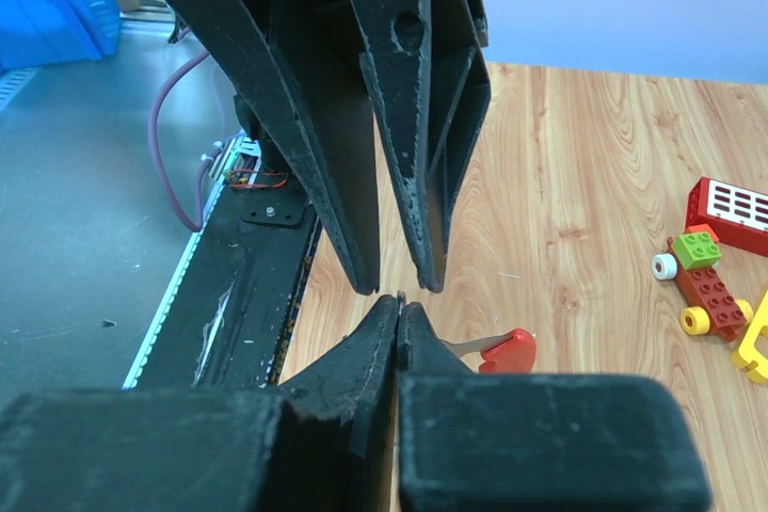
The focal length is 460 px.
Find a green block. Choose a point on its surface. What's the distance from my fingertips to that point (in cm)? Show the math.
Where the fingertips would meet: at (400, 309), depth ≈ 14.9 cm
Green block: at (698, 253), depth ≈ 45.3 cm
Forward = object depth − fingertip depth = 45.3 − 14.9 = 30.4 cm
Right of the fingertips ≈ 28.4 cm
Down from the fingertips ≈ -1.8 cm
Distance = √(forward² + right² + down²) = √(30.4² + 28.4² + (-1.8)²) = 41.6 cm
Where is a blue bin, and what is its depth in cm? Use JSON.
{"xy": [29, 32], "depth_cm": 64.0}
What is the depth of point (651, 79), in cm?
69.3
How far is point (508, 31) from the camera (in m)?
0.707
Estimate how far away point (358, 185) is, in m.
0.153
